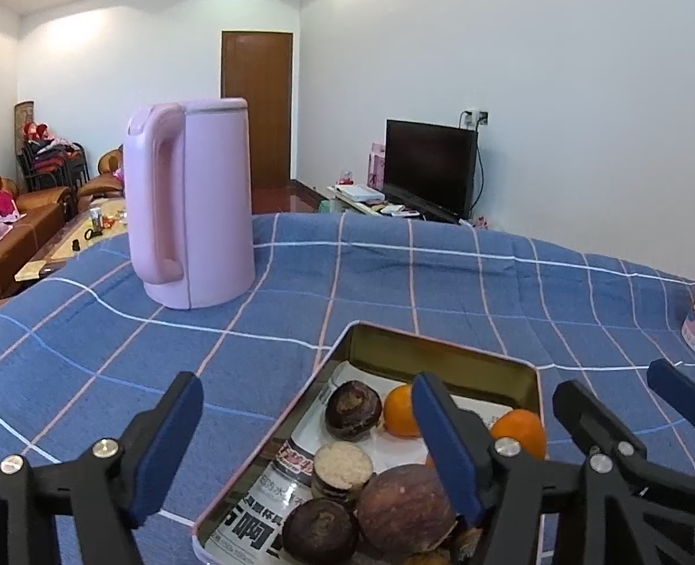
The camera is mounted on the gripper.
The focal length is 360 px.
3D dist the spot at (x=475, y=150) to the spot at (x=92, y=215): 1.919 metres.
nearest pick (the spot at (x=231, y=243), the fruits at (x=401, y=511)): The fruits at (x=401, y=511).
the spot at (x=384, y=88) depth value: 2.285 metres.
line length the spot at (x=151, y=256) to the fruits at (x=401, y=511): 0.259 metres.
the spot at (x=92, y=215) vs the spot at (x=151, y=256) closest: The spot at (x=151, y=256).
camera range to the spot at (x=475, y=150): 1.509 metres.
the spot at (x=154, y=235) distance from viewpoint: 0.257 metres.
